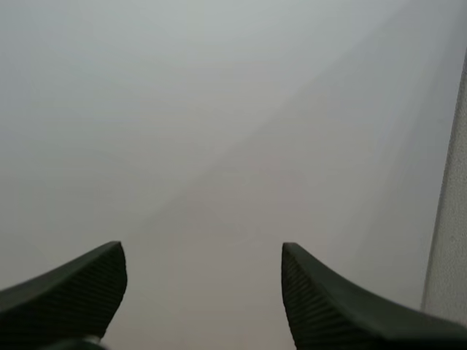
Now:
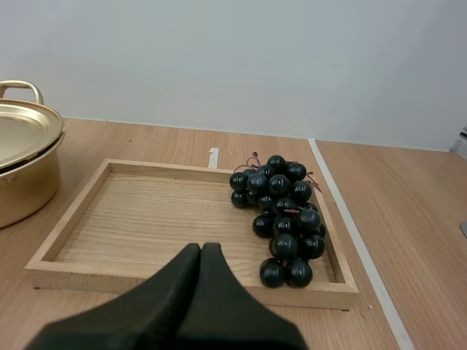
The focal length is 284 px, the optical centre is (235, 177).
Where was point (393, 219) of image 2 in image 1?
out of view
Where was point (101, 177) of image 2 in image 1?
out of view
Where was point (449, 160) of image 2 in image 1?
out of view
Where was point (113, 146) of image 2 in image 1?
out of view
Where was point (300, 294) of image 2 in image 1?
out of view
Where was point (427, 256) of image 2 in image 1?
out of view
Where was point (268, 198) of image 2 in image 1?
out of view
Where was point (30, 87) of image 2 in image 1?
out of view
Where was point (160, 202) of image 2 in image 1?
out of view
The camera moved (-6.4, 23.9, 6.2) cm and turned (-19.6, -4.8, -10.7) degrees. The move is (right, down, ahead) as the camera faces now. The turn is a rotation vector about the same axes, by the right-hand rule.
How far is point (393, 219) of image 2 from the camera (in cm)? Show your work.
In image 1: out of view, so can't triangulate
Depth by eye ≈ 33.8 cm
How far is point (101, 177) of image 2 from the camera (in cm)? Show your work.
In image 1: out of view, so can't triangulate
Depth by eye ≈ 31.7 cm
